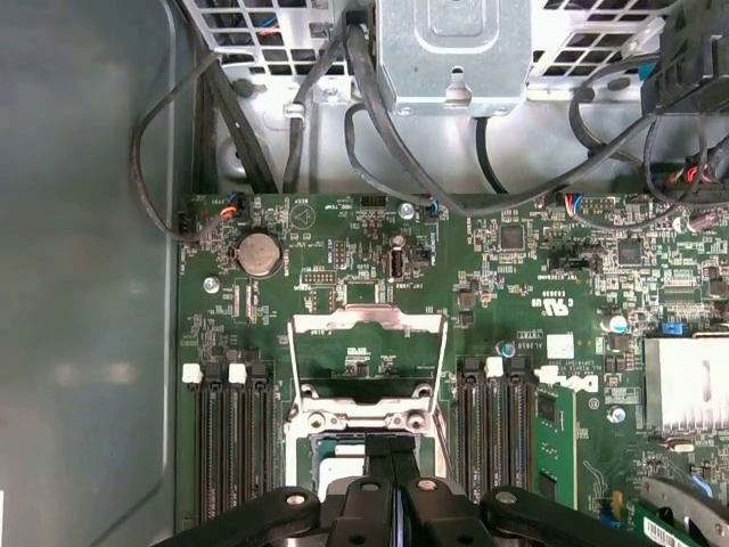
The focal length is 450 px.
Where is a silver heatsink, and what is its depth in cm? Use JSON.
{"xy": [687, 369], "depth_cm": 20.9}
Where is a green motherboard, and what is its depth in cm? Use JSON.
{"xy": [553, 321], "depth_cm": 21.9}
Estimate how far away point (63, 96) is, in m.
0.137
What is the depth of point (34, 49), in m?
0.125
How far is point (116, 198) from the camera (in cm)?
16.8
